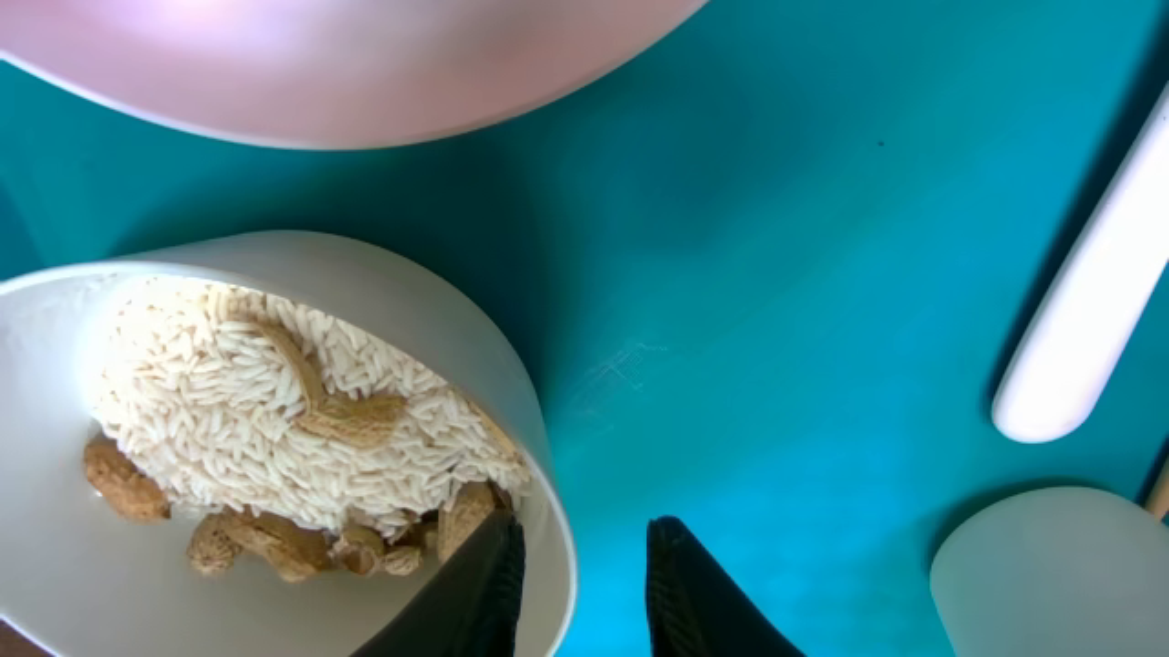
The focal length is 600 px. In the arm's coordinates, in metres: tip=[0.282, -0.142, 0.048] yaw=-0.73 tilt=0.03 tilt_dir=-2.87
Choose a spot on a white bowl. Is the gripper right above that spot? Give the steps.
White bowl: pixel (103, 594)
Spot straight below the gripper: (586, 370)
Offset right in the picture ≈ -0.106 m
Offset up in the picture ≈ -0.039 m
Picture right, in the arm's axes = (cos(yaw), sin(yaw)) = (cos(-0.73), sin(-0.73)) = (0.745, -0.667)
Picture up, in the arm's axes = (-sin(yaw), cos(yaw)) = (0.667, 0.745)
Move = offset right × picture right + offset up × picture up = -0.106 × (0.745, -0.667) + (-0.039) × (0.667, 0.745) = (-0.105, 0.042) m
Goal = tip + move = (0.282, -0.142) + (-0.105, 0.042) = (0.177, -0.100) m
Distance to move = √((-0.105)² + 0.042²) = 0.113 m
Lined up (within 0.02 m)? 0.113 ≥ 0.02, so no
